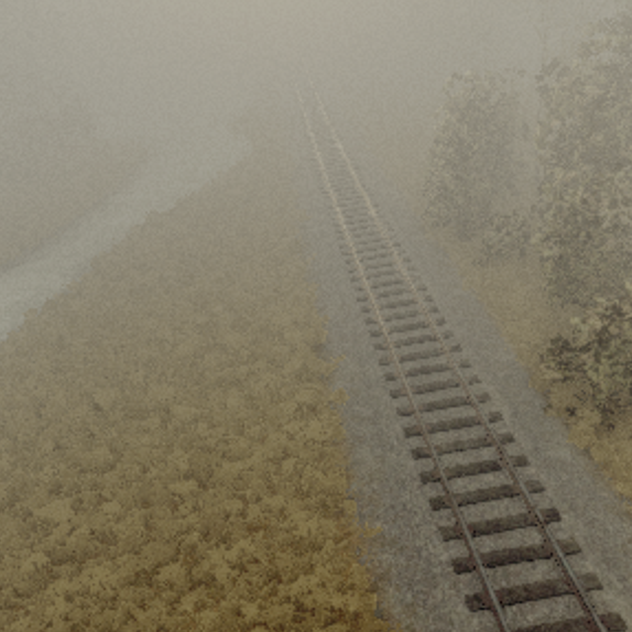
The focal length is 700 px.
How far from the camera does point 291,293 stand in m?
28.7

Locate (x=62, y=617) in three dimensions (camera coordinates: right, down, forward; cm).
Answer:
(-537, 638, 1395)

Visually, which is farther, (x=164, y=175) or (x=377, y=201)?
(x=164, y=175)

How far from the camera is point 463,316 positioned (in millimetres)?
23915

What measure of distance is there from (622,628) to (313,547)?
21.9 feet

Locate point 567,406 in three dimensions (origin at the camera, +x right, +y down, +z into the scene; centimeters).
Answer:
(650, 242, 1815)

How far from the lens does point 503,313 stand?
24032 mm

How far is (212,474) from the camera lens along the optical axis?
60.3 feet

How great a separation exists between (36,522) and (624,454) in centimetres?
1468

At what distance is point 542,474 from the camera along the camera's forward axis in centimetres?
1553

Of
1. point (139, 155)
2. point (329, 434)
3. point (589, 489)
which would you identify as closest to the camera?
point (589, 489)

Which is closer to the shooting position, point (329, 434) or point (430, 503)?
point (430, 503)

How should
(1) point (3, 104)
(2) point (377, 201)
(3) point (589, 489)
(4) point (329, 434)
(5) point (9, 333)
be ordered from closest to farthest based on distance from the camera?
(3) point (589, 489), (4) point (329, 434), (5) point (9, 333), (2) point (377, 201), (1) point (3, 104)

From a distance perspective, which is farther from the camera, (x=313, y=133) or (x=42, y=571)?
(x=313, y=133)

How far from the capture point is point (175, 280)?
31937mm

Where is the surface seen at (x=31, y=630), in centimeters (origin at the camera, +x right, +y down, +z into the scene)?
(-593, 655, 1367)

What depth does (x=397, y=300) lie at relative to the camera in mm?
25450
